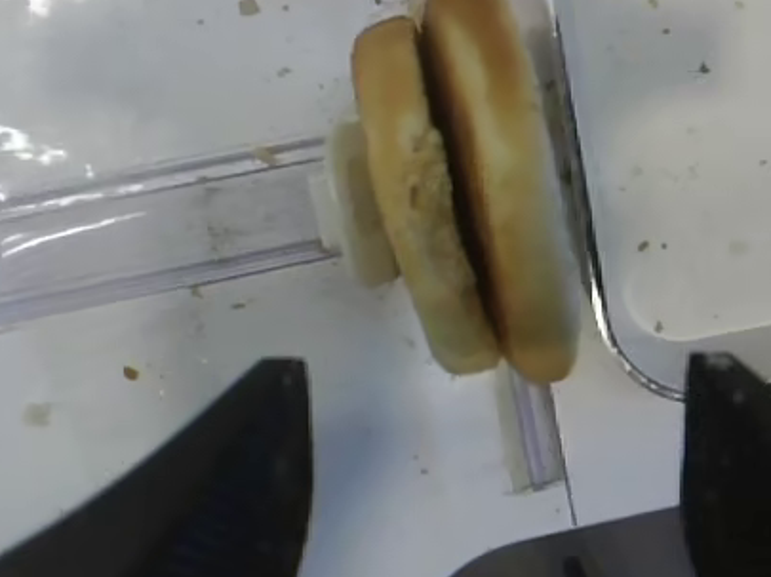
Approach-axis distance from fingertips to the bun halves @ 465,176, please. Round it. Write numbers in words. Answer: three inches
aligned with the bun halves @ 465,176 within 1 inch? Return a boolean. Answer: true
